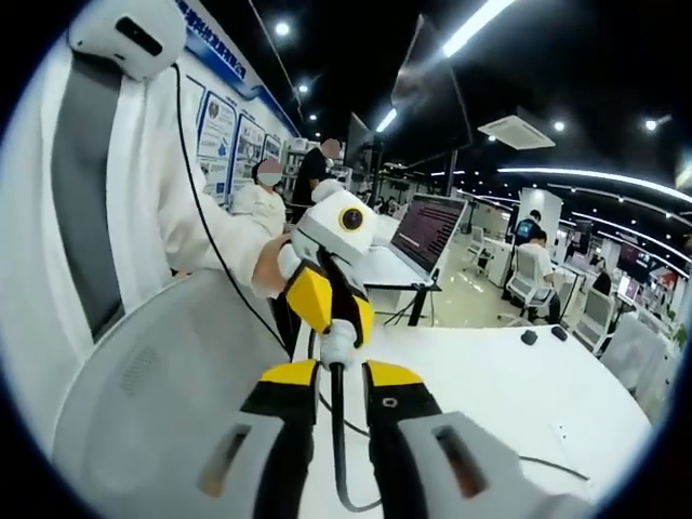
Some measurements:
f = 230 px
So which is further, the gland at pixel x=337, y=344 or the point at x=291, y=281? Tell me briefly.
Answer:
That would be the point at x=291, y=281.
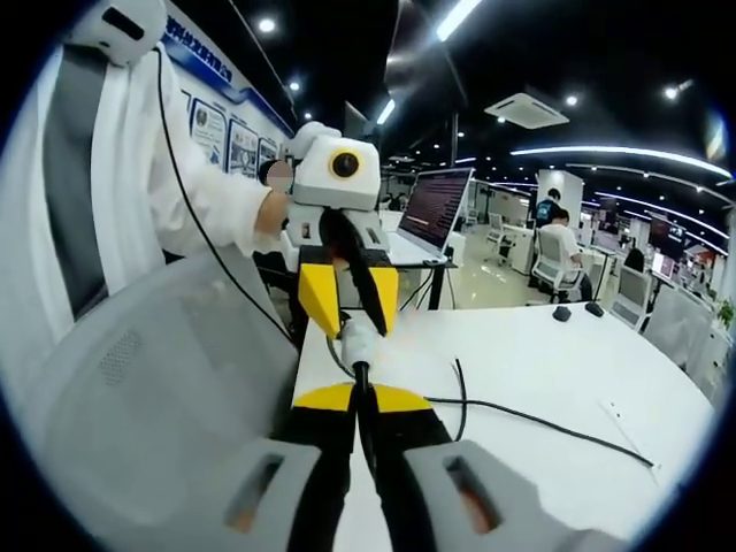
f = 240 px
So which is further, the point at x=286, y=454 or the gland at pixel x=354, y=338? Tell me briefly.
Answer:
That would be the gland at pixel x=354, y=338.
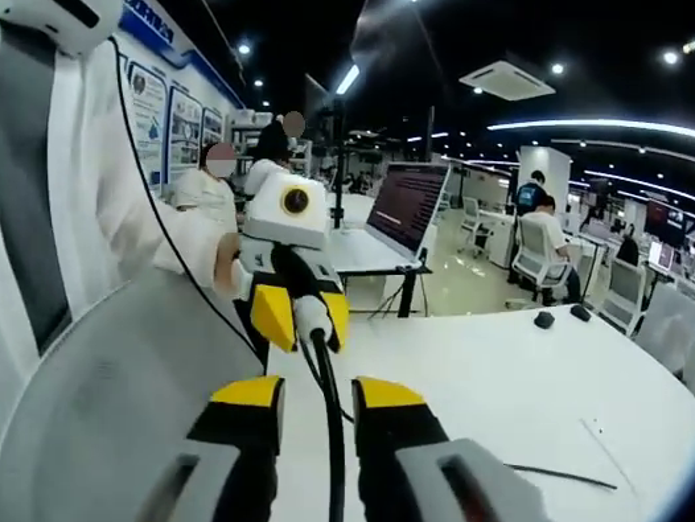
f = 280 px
So which is further, the point at x=165, y=353 or the point at x=525, y=386? Tell me briefly.
Answer:
That would be the point at x=525, y=386.
